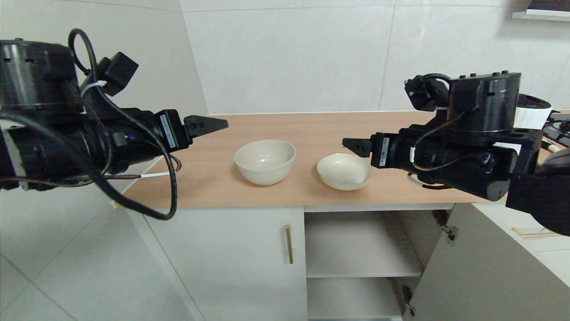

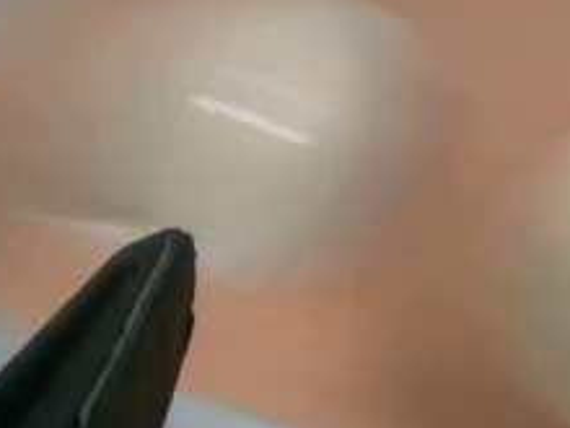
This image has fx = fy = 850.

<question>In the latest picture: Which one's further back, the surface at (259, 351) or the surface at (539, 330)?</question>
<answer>the surface at (259, 351)</answer>
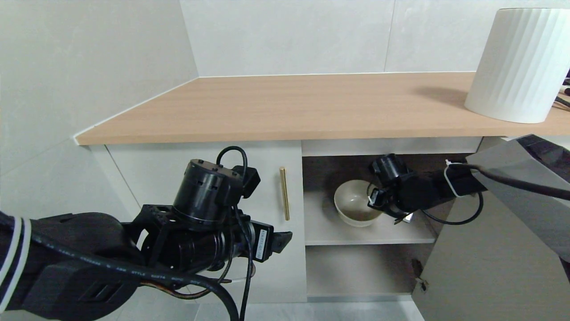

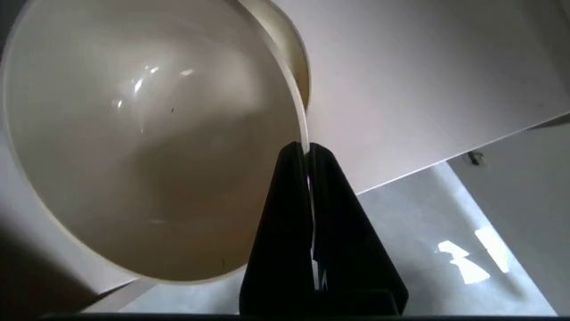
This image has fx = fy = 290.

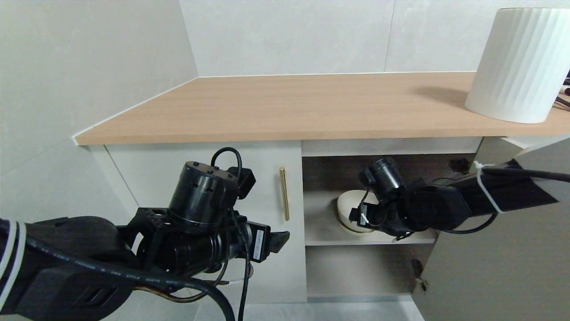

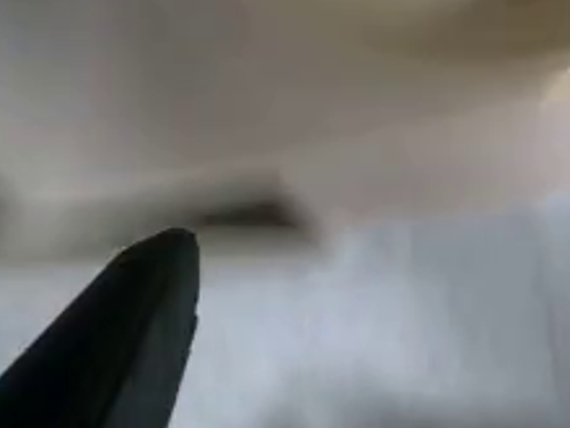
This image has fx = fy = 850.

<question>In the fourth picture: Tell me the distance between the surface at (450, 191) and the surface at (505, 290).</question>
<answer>23.9 cm</answer>
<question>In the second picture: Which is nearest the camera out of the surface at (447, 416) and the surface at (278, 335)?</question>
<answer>the surface at (447, 416)</answer>
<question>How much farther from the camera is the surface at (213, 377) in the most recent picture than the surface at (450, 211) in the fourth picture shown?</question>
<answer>17.6 cm</answer>
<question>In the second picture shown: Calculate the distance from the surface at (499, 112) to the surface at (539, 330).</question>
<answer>15.3 cm</answer>
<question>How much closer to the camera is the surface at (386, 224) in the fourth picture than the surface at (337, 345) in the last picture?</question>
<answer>10.2 cm</answer>
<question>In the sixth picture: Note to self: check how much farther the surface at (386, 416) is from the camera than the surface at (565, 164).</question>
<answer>12.3 cm</answer>
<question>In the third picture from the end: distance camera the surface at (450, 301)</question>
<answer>62.0 cm</answer>
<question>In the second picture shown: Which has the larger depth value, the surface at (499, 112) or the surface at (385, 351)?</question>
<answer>the surface at (499, 112)</answer>
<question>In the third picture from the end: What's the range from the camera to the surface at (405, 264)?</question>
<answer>62.7 cm</answer>
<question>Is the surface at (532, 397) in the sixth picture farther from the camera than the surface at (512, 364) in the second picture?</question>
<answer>yes</answer>
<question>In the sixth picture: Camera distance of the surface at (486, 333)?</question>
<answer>67.4 cm</answer>
